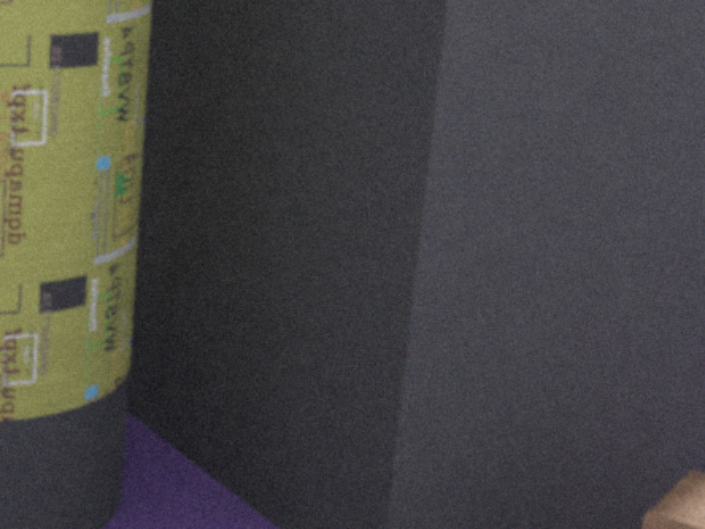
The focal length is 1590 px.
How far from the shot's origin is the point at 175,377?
0.477 metres

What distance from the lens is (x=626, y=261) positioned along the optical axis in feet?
1.390

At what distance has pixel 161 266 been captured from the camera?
18.79 inches

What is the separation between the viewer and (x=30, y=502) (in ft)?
1.324

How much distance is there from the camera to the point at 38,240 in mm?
382

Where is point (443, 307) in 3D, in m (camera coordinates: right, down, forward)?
(0.022, 0.010, 0.389)

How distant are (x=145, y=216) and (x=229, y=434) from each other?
0.074 meters

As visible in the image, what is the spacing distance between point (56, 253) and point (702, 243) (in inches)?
6.90

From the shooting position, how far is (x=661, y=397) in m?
0.450

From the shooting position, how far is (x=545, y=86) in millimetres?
387

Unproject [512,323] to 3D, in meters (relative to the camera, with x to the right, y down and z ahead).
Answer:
(0.040, 0.015, 0.405)

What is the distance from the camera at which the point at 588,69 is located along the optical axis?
1.292 ft

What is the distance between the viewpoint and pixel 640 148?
0.414m

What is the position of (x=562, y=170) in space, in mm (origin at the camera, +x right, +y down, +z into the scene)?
(52, -23, 399)
